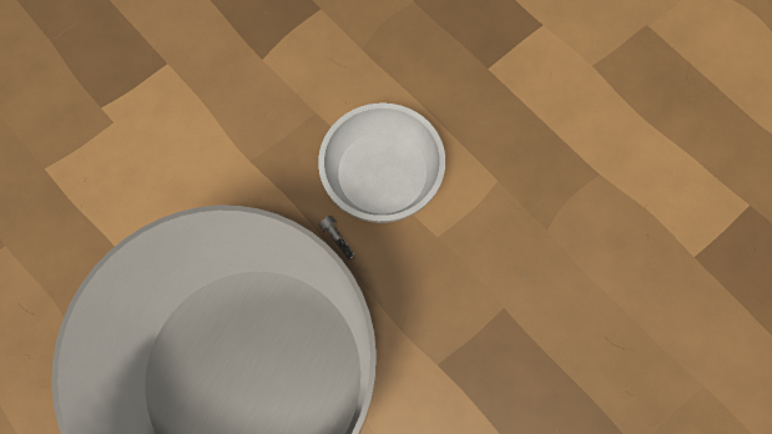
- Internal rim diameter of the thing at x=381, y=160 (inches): 3
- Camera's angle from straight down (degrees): 18
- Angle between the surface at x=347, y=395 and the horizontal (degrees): 0
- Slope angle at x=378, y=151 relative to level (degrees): 0
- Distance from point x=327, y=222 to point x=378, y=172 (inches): 2
